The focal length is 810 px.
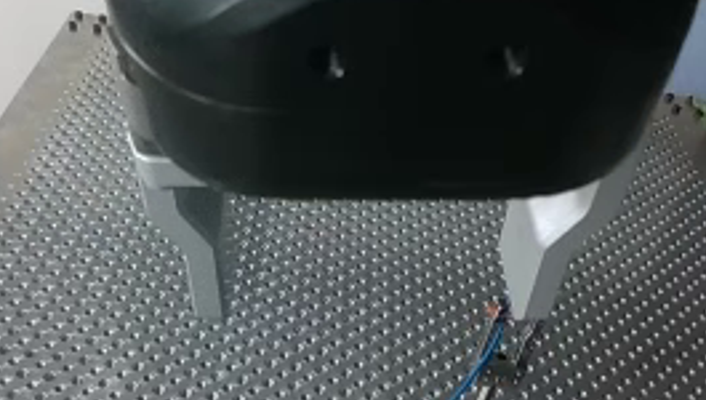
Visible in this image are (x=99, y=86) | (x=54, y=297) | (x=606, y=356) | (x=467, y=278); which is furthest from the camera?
(x=99, y=86)

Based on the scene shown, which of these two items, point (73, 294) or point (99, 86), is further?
point (99, 86)

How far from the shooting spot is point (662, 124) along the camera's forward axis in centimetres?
103.9

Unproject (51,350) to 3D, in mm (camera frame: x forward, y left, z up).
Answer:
(600, 229, -114)

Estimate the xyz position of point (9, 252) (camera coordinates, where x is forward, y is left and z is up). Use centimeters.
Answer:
(68.0, 29.5, -4.4)

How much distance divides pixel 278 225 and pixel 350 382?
7.82 inches

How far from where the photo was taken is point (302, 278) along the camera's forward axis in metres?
0.711

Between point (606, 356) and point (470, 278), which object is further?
point (470, 278)

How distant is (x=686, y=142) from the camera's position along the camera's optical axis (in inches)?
39.75

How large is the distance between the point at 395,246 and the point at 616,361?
21.8 centimetres

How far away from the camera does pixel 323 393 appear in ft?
1.994

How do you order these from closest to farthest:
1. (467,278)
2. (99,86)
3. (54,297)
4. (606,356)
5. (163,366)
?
1. (163,366)
2. (54,297)
3. (606,356)
4. (467,278)
5. (99,86)

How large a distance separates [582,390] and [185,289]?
1.102ft

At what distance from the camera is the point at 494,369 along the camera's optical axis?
1.604 ft

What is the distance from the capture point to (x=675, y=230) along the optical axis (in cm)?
85.6

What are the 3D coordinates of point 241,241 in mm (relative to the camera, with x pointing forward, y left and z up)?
(738, 103, -38)

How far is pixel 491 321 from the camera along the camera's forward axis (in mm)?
708

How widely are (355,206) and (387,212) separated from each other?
1.27 inches

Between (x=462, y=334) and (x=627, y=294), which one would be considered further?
(x=627, y=294)

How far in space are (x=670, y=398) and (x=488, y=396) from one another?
227mm

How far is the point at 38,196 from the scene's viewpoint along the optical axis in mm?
746

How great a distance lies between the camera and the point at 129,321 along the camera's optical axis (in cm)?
63.7

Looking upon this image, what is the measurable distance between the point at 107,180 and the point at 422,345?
0.347m
